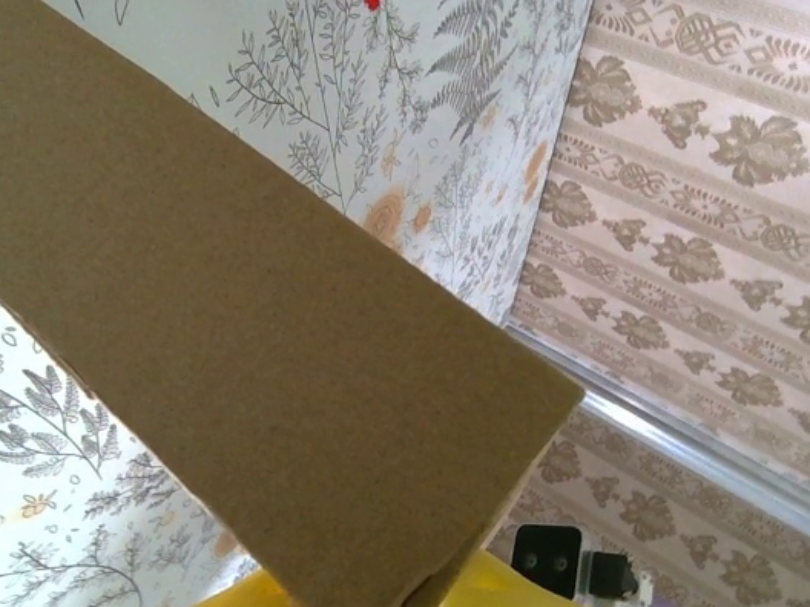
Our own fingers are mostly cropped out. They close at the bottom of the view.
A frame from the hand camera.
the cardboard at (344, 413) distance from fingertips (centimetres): 3.4
